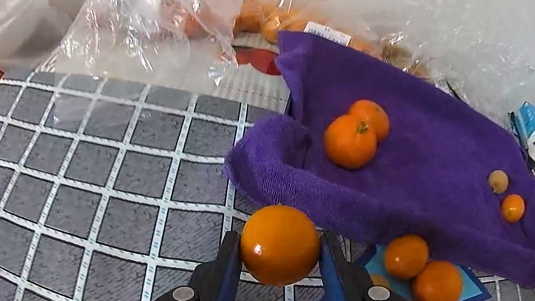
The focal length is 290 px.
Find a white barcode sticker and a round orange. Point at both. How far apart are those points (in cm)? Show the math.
White barcode sticker: pixel (321, 30), depth: about 31.8 cm
Round orange: pixel (280, 241), depth: about 10.4 cm
Offset across the image: about 20.1 cm
Depth offset = 31.8 - 10.4 = 21.4 cm
Distance = sqrt(offset across the image^2 + depth offset^2) = sqrt(20.1^2 + 21.4^2) = 29.4 cm
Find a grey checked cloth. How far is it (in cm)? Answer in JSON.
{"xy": [59, 218], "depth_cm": 14.2}
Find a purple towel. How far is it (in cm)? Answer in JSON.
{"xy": [424, 183], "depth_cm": 24.2}
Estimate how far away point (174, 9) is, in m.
0.235
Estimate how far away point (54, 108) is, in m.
0.179
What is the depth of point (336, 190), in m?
0.169
